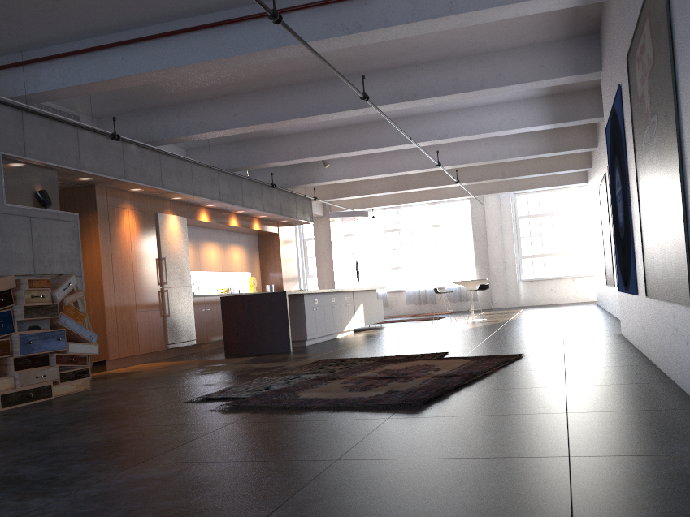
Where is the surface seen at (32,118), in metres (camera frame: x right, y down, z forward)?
(-3.72, -1.66, 8.71)

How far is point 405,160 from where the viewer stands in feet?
53.0

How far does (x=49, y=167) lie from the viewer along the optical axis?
29.8 ft

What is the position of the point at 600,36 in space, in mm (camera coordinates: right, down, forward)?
(3268, -2838, 9334)

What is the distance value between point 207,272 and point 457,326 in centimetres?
536

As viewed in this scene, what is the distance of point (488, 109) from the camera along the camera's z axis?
1276 cm

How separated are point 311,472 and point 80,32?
6.61 meters

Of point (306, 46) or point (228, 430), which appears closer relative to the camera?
point (228, 430)

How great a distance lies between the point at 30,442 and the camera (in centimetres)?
476

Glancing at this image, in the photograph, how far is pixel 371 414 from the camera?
15.7 ft

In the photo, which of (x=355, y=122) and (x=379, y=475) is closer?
(x=379, y=475)

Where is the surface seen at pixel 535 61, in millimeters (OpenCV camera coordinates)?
(2553, -2636, 9737)

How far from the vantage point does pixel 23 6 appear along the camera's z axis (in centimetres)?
739

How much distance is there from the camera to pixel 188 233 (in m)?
14.2

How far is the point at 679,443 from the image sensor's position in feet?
10.7

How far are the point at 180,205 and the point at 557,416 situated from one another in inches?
387

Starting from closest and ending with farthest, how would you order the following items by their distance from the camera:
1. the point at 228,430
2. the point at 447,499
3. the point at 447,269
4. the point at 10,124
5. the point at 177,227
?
the point at 447,499, the point at 228,430, the point at 10,124, the point at 177,227, the point at 447,269

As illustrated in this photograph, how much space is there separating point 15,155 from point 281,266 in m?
9.25

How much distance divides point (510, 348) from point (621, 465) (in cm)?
586

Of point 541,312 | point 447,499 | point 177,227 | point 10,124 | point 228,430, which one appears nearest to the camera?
point 447,499

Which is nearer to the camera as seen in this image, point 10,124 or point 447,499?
point 447,499

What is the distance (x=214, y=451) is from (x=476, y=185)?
721 inches

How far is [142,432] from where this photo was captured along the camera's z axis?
189 inches
